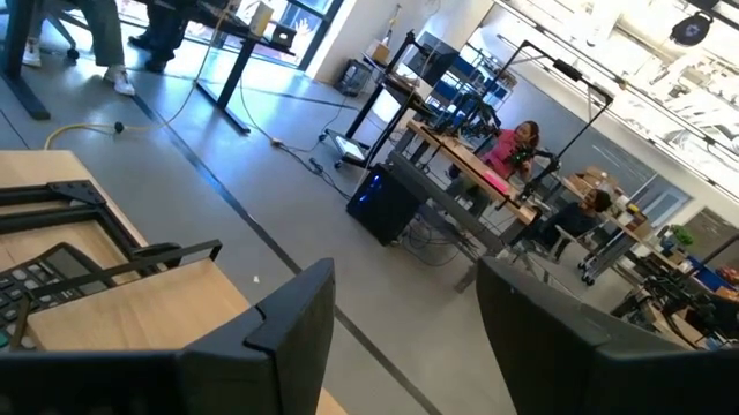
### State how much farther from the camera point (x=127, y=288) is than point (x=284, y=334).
The depth gap between point (x=284, y=334) and the farther point (x=127, y=288) is 1.1 feet.

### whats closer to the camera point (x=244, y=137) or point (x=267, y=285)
In this photo, of point (x=244, y=137) and point (x=267, y=285), the one closer to the camera is point (x=267, y=285).

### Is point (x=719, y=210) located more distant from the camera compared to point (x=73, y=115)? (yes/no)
yes

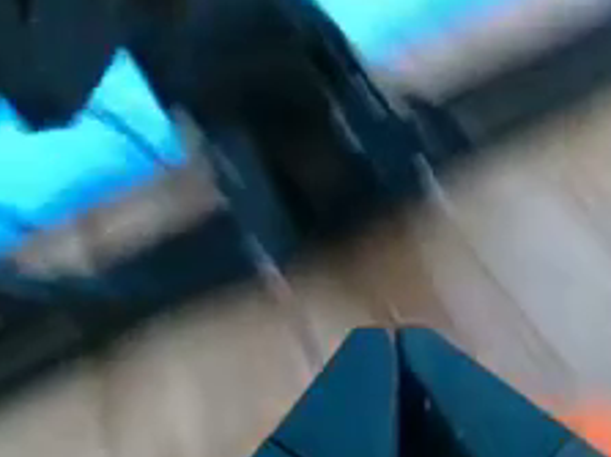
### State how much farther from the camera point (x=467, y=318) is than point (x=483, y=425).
The depth gap between point (x=483, y=425) and the farther point (x=467, y=318) is 1.2 feet.

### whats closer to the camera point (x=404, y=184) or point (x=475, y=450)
In this photo, of point (x=404, y=184) and point (x=475, y=450), the one closer to the camera is point (x=475, y=450).

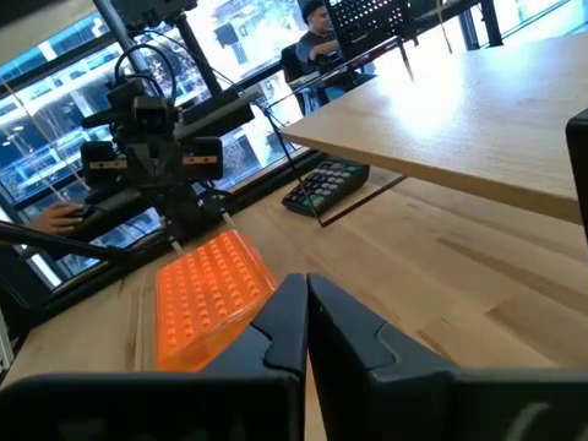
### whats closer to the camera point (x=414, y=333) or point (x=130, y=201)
In this photo, of point (x=414, y=333) and point (x=130, y=201), the one closer to the camera is point (x=414, y=333).

